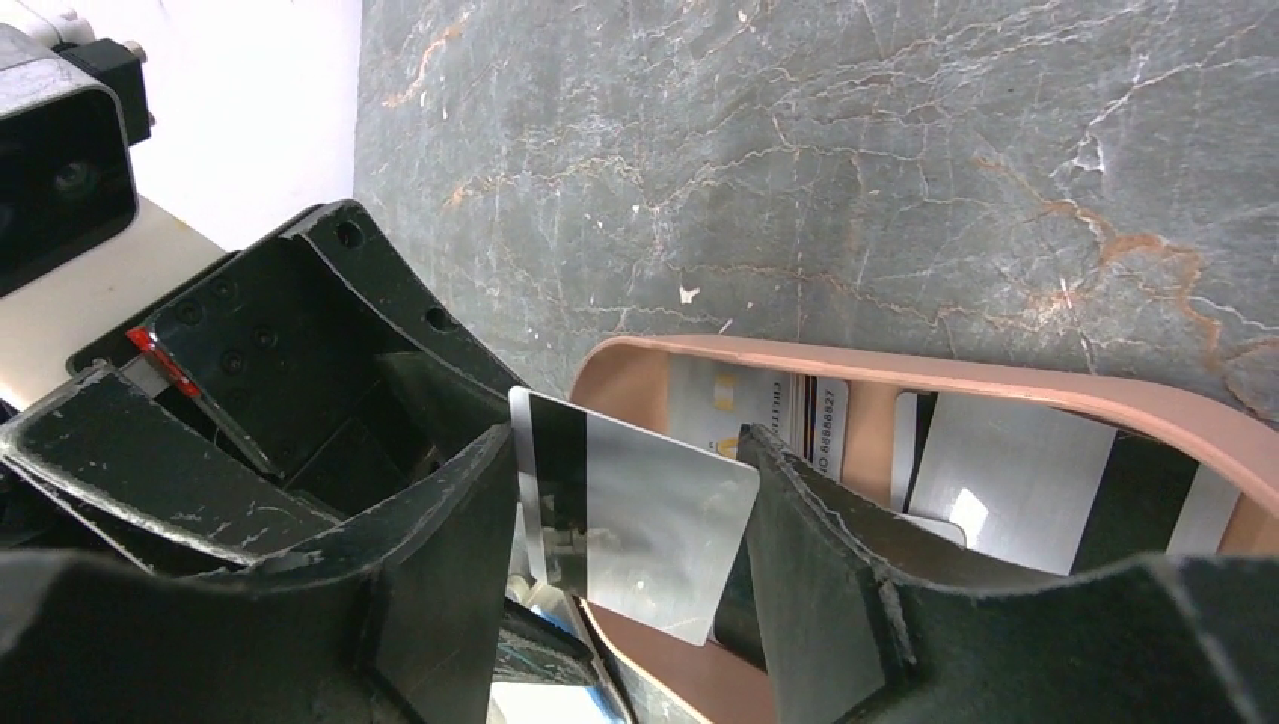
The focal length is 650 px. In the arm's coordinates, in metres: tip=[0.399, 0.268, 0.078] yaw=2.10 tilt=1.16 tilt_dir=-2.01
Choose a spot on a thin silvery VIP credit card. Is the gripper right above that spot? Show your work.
Thin silvery VIP credit card: pixel (637, 501)
Going straight down, the gripper lands at: (629, 437)
Gap right in the image ≈ 0.009 m
Gap up in the image ≈ -0.012 m
Image right, in the arm's axes = (cos(yaw), sin(yaw)) = (cos(2.10), sin(2.10)) = (-0.505, 0.863)
Image up, in the arm's axes = (-sin(yaw), cos(yaw)) = (-0.863, -0.505)
Move = gap right × image right + gap up × image up = 0.009 × (-0.505, 0.863) + (-0.012) × (-0.863, -0.505) = (0.006, 0.014) m
Goal = tip + move = (0.399, 0.268) + (0.006, 0.014) = (0.405, 0.282) m
Length of the move = √(0.006² + 0.014²) = 0.015 m
Lined up (within 0.02 m)? 0.015 < 0.02, so yes
